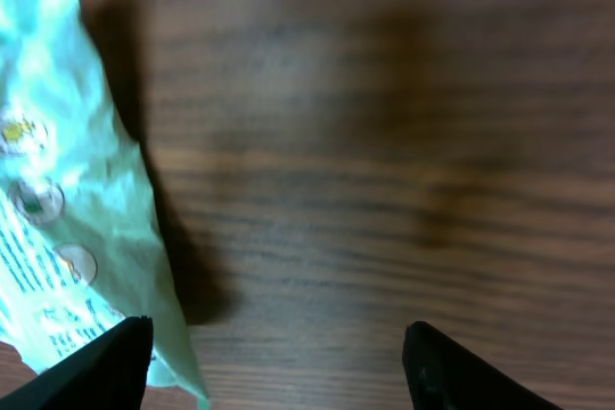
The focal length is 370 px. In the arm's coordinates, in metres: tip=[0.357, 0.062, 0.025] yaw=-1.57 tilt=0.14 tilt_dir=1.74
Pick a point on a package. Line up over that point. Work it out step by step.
Package: at (42, 265)
Where the gripper would land: (292, 260)
Error right in the image ≈ -0.078 m
Error up in the image ≈ 0.004 m
Image right, in the arm's axes = (cos(yaw), sin(yaw)) = (cos(-1.57), sin(-1.57)) = (0.001, -1.000)
Image up, in the arm's axes = (-sin(yaw), cos(yaw)) = (1.000, 0.001)
Move = error right × image right + error up × image up = -0.078 × (0.001, -1.000) + 0.004 × (1.000, 0.001) = (0.004, 0.078) m
Goal = tip + move = (0.357, 0.062) + (0.004, 0.078) = (0.361, 0.140) m
Distance to move = √(0.004² + 0.078²) = 0.078 m
Lined up already (within 0.02 m)? 0.078 ≥ 0.02, so no
